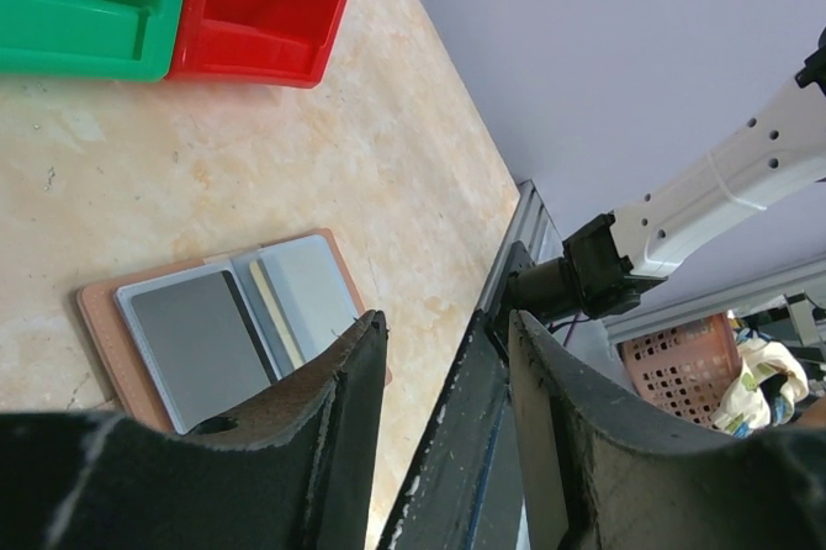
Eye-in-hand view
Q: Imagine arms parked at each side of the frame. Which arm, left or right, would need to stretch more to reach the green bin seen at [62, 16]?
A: right
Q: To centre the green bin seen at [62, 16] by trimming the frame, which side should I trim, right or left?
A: right
